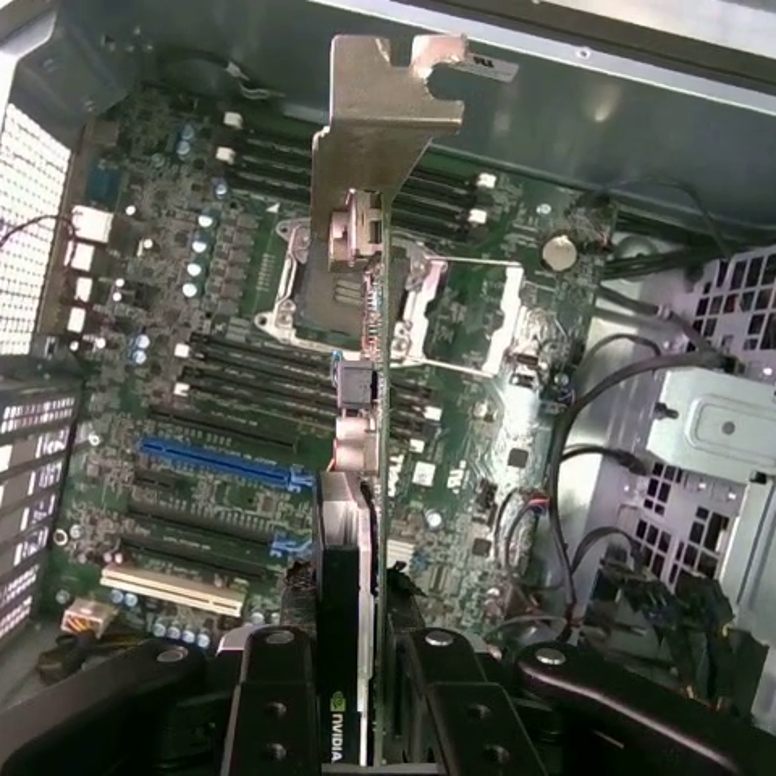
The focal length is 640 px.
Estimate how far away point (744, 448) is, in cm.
29.9
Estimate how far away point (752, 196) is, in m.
0.324
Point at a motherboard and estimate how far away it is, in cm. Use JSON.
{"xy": [223, 322], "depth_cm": 37.9}
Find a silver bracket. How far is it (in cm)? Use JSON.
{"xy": [723, 427], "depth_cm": 29.9}
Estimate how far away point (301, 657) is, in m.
0.099
